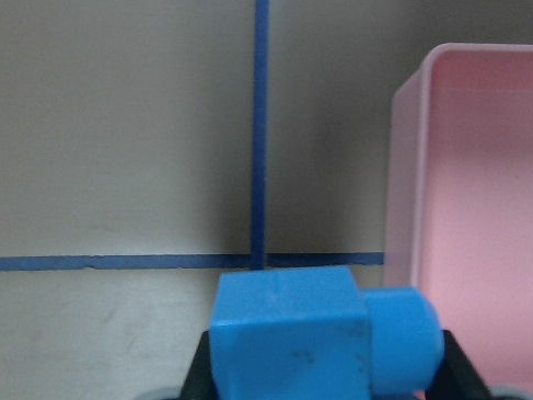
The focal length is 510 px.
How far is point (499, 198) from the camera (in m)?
0.368
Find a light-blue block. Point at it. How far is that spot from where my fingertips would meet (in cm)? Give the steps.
Where the fingertips would meet: at (332, 351), depth ≈ 16.0 cm
Light-blue block: at (288, 329), depth ≈ 11.8 cm
Forward = object depth − fingertip depth = 11.8 − 16.0 = -4.2 cm
Right of the fingertips ≈ -1.3 cm
Down from the fingertips ≈ -2.1 cm
Total distance = √(forward² + right² + down²) = √((-4.2)² + (-1.3)² + (-2.1)²) = 4.9 cm
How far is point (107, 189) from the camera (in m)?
0.357
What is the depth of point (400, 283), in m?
0.332
